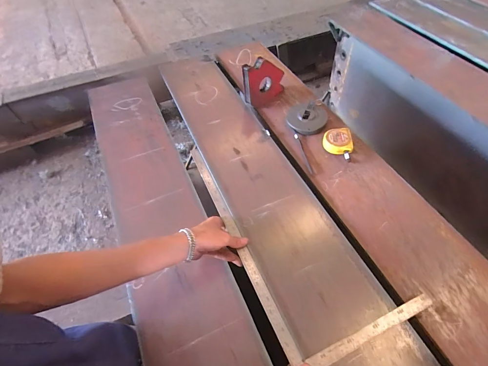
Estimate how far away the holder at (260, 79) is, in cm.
78.4
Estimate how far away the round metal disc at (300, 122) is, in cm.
75.7
